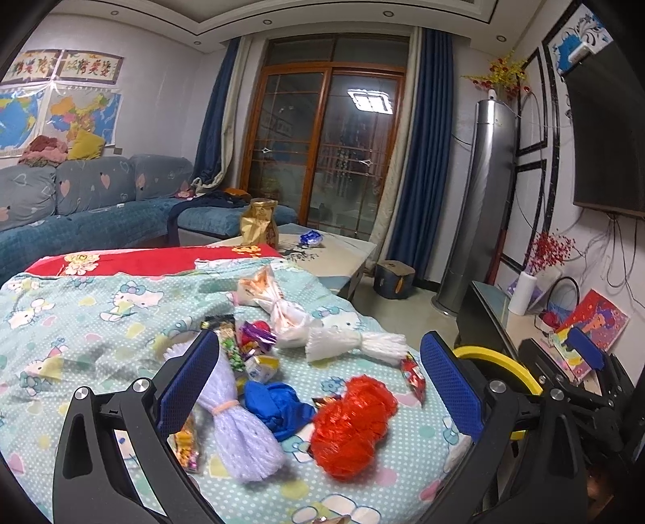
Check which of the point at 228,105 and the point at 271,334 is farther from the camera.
point at 228,105
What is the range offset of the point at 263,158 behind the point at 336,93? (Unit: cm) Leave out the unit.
44
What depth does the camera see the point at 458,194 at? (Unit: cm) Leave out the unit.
194
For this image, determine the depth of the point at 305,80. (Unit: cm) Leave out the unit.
225
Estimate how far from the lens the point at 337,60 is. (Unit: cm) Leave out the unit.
208
